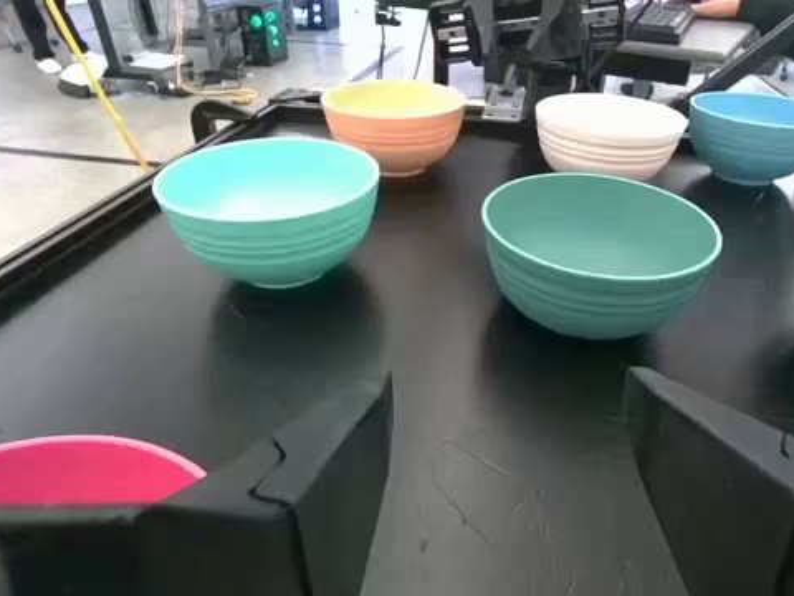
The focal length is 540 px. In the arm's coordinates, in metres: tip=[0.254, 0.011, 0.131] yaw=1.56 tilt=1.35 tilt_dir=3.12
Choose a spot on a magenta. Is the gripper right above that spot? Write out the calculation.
Magenta: at (63, 469)
Spot straight below the gripper: below the image
Offset right in the image ~ -0.142 m
Offset up in the image ~ 0.038 m
Image right, in the arm's axes = (cos(yaw), sin(yaw)) = (cos(1.56), sin(1.56)) = (0.011, 1.000)
Image up, in the arm's axes = (-sin(yaw), cos(yaw)) = (-1.000, 0.011)
Move = offset right * image right + offset up * image up = -0.142 * (0.011, 1.000) + 0.038 * (-1.000, 0.011) = (-0.040, -0.142) m
Target = tip + move = (0.254, 0.011) + (-0.040, -0.142) = (0.214, -0.131) m
Length of the move = sqrt((-0.040)**2 + (-0.142)**2) = 0.148 m
Lined up (within 0.02 m)? 0.148 >= 0.02, so no
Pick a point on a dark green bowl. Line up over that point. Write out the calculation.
Dark green bowl: at (599, 249)
Spot straight below the gripper: below the image
Offset right in the image ~ 0.099 m
Offset up in the image ~ 0.286 m
Image right, in the arm's axes = (cos(yaw), sin(yaw)) = (cos(1.56), sin(1.56)) = (0.011, 1.000)
Image up, in the arm's axes = (-sin(yaw), cos(yaw)) = (-1.000, 0.011)
Move = offset right * image right + offset up * image up = 0.099 * (0.011, 1.000) + 0.286 * (-1.000, 0.011) = (-0.285, 0.102) m
Target = tip + move = (0.254, 0.011) + (-0.285, 0.102) = (-0.031, 0.113) m
Length of the move = sqrt((-0.285)**2 + 0.102**2) = 0.303 m
Lined up before the move (within 0.02 m)? 0.303 >= 0.02, so no
